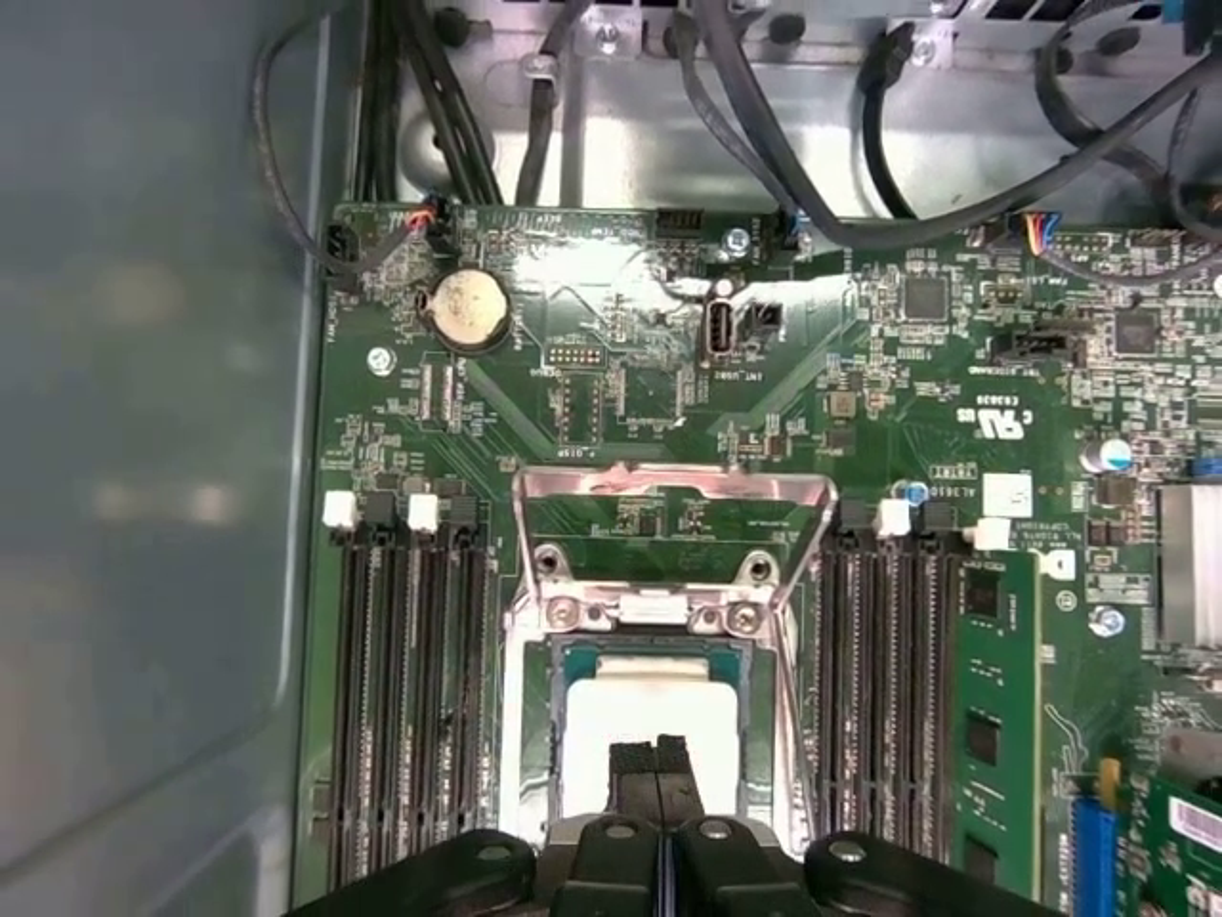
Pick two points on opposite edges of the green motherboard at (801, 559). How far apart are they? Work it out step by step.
True span ≈ 22.4 cm
Edges: (314, 553), (1160, 565)
Apparent span = √((1160 − 314)² + (565 − 553)²) = 846 px
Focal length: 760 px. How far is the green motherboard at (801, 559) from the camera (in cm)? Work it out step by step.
Depth = focal length × true span / apparent span = 760 × 22.4 / 846 = 20.1 cm
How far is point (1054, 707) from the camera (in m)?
0.20
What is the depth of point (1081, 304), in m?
0.20
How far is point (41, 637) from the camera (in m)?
0.11
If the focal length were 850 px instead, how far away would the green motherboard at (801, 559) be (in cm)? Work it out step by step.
Depth = focal length × true span / apparent span = 850 × 22.4 / 846 = 22.5 cm
